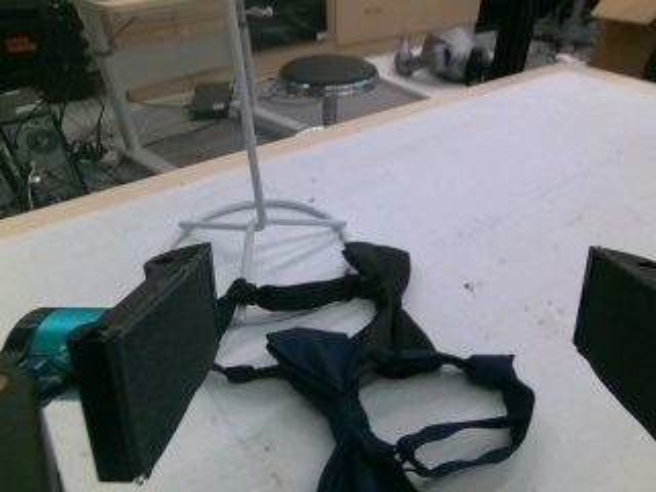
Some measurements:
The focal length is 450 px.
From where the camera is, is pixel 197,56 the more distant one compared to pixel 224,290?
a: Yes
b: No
a
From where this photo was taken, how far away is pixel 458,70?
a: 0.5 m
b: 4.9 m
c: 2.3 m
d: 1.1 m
c
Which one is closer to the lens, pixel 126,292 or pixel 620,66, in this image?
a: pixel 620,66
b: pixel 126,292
b
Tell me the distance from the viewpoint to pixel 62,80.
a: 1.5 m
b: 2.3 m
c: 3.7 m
b
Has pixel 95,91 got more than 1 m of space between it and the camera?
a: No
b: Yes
b
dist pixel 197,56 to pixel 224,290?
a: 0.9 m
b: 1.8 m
b
